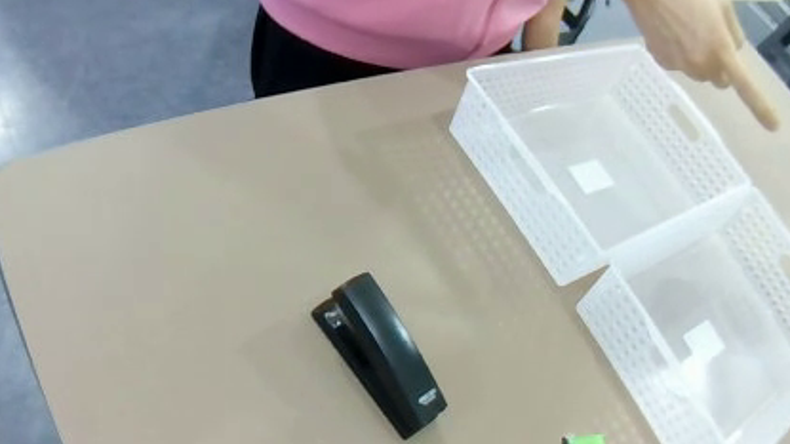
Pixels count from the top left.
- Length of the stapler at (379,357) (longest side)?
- roughly 4.5 inches
